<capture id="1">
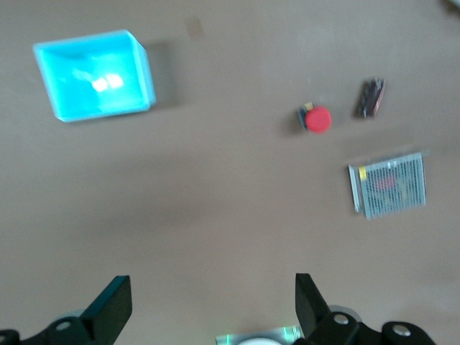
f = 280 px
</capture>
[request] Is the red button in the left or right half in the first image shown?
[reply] right
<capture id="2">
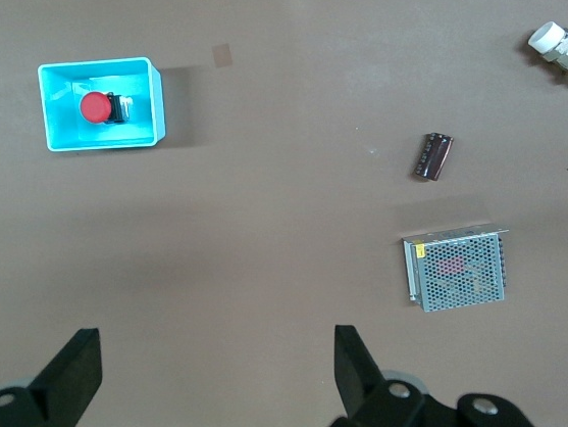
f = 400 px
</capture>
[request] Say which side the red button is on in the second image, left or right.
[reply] left
